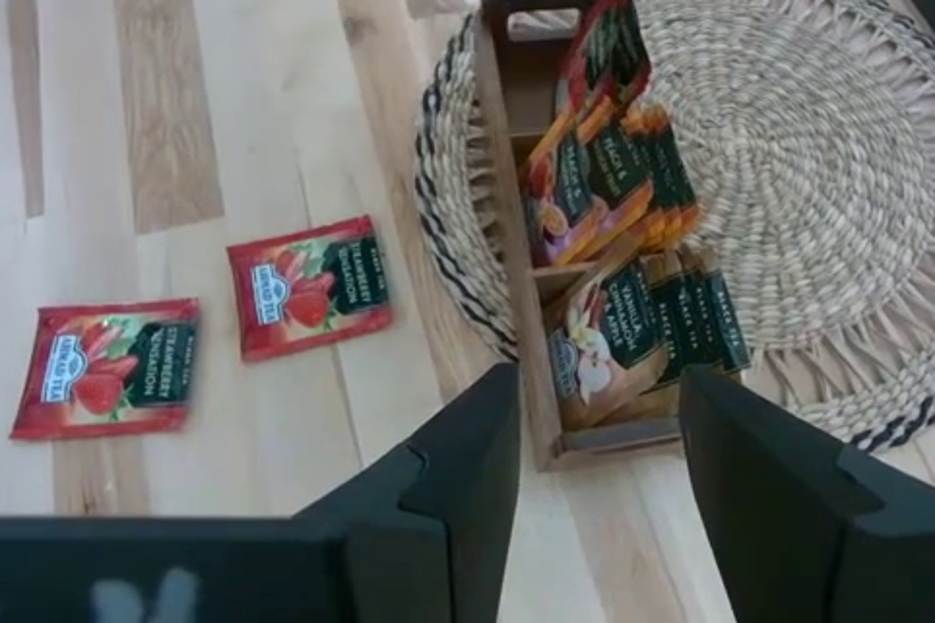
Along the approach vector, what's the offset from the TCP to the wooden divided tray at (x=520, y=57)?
About 29.4 centimetres.

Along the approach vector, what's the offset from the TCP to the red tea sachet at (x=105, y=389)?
About 16.3 centimetres.

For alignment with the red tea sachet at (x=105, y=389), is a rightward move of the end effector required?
No.

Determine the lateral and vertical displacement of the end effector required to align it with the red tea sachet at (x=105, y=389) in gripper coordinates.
Left by 21.8 centimetres, down by 9.8 centimetres.

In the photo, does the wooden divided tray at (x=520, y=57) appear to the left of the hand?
Yes.

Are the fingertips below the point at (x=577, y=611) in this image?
No.

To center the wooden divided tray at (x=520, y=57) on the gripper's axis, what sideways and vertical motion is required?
Left by 2.3 centimetres, up by 4.7 centimetres.

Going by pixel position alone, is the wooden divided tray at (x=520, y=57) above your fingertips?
Yes.

